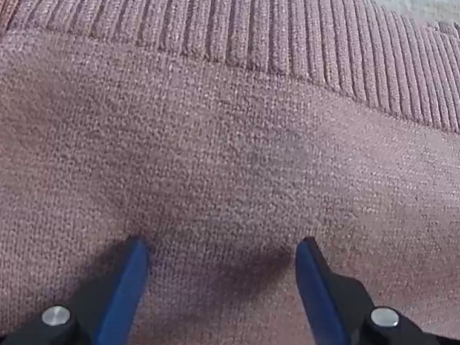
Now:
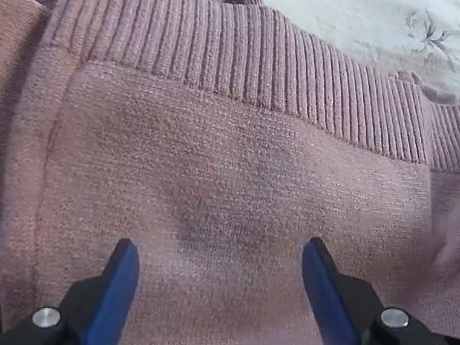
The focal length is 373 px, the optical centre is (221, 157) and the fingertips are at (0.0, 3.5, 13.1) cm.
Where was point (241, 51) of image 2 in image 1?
out of view
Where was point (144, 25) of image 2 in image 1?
out of view
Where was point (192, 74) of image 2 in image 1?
[149, 32]
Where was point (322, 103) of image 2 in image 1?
[346, 61]
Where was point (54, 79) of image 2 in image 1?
out of view
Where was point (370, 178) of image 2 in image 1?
[420, 159]
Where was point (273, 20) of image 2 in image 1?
out of view
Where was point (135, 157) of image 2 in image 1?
[68, 155]
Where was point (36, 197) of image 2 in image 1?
out of view
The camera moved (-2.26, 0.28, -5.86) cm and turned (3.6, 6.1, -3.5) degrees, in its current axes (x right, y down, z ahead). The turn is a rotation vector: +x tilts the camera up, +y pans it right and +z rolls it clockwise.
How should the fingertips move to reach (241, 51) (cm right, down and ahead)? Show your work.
Same point in image 1: out of view, so can't triangulate
Depth ≈ 20.8 cm
Right of the camera ≈ 1.1 cm
Down from the camera ≈ -6.1 cm
Offset = (right, down, depth) − fingertips = (1.1, -6.1, 20.8) − (0.0, 3.5, 13.1) = (1.1, -9.6, 7.7) cm
Would closing now pinch that exact spot? no
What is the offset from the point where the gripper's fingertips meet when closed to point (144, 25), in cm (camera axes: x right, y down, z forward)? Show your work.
Same point in image 1: out of view, so can't triangulate
Depth ≈ 18.9 cm
Right of the camera ≈ -4.1 cm
Down from the camera ≈ -7.1 cm
Offset = (right, down, depth) − fingertips = (-4.1, -7.1, 18.9) − (0.0, 3.5, 13.1) = (-4.1, -10.6, 5.8) cm
Would closing now pinch that exact spot? no
